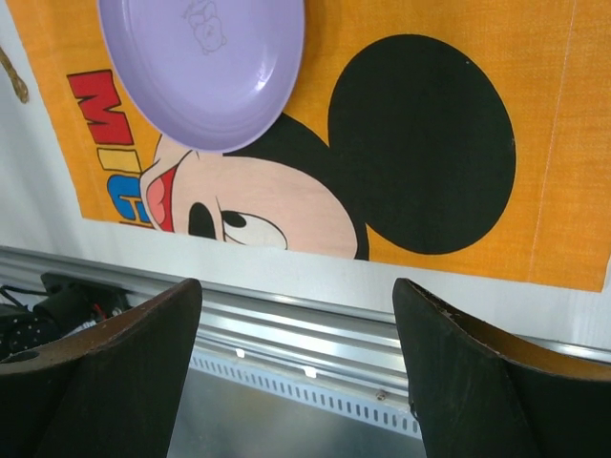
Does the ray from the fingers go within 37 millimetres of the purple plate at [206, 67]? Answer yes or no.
no
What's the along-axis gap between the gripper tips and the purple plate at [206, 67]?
Approximately 23.5 centimetres.
